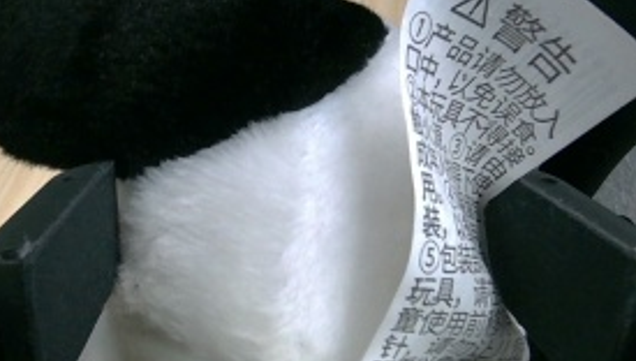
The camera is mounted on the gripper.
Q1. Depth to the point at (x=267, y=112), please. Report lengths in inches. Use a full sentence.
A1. The point at (x=267, y=112) lies at roughly 3.9in from the camera.

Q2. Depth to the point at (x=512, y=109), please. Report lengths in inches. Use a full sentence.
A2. The point at (x=512, y=109) lies at roughly 3.6in from the camera.

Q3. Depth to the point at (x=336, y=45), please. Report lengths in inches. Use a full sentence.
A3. The point at (x=336, y=45) lies at roughly 3.8in from the camera.

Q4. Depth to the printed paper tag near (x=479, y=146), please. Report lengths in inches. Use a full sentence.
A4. The printed paper tag near (x=479, y=146) lies at roughly 3.7in from the camera.

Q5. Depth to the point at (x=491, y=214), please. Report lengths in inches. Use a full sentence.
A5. The point at (x=491, y=214) lies at roughly 3.9in from the camera.

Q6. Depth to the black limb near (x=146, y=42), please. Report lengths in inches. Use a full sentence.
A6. The black limb near (x=146, y=42) lies at roughly 4.2in from the camera.

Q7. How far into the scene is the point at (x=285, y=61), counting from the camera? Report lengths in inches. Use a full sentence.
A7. Measured from the camera, the point at (x=285, y=61) is 3.7in away.

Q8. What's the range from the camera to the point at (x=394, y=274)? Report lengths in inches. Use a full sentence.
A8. The z-distance from the camera to the point at (x=394, y=274) is 3.7in.

